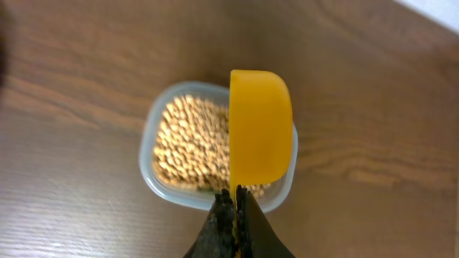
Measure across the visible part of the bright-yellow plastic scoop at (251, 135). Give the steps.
True size ≈ 3.0 cm
Edge pixels: (229, 135), (292, 135)
Apparent size = 292 - 229 = 63 px
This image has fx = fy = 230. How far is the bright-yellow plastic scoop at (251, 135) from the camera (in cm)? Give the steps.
Depth = focal length * true size / apparent size = 230 * 3.0 / 63 = 11.0 cm
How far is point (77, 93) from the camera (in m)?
0.26
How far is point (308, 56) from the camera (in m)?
0.37
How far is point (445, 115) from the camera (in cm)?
46.7
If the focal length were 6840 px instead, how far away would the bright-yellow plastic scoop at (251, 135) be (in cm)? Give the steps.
Depth = focal length * true size / apparent size = 6840 * 3.0 / 63 = 325.7 cm
